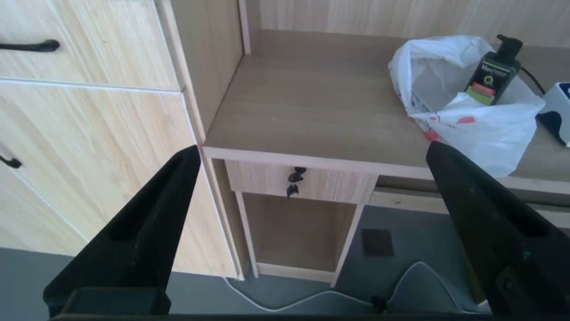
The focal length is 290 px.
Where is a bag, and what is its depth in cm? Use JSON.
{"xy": [490, 130], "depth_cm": 45.4}
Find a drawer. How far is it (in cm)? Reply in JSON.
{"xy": [256, 177], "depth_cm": 58.4}
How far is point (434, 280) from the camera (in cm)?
106.7
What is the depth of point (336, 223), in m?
1.021
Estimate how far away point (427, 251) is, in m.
1.127
